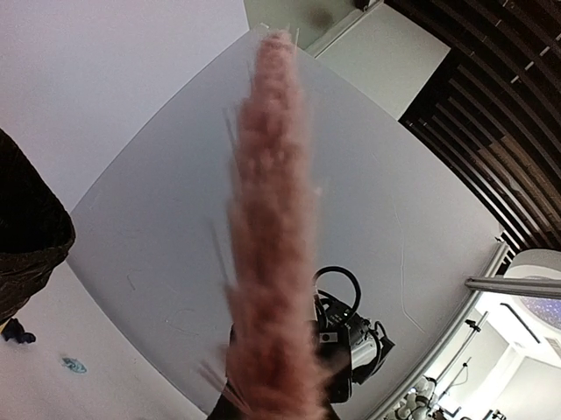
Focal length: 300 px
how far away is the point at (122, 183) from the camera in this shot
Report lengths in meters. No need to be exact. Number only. 0.80
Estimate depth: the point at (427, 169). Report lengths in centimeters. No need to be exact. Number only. 78
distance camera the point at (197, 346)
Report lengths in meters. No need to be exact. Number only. 0.71
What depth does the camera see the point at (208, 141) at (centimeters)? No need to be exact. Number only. 81
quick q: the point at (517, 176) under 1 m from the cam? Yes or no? No
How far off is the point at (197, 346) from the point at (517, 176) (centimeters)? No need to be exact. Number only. 240
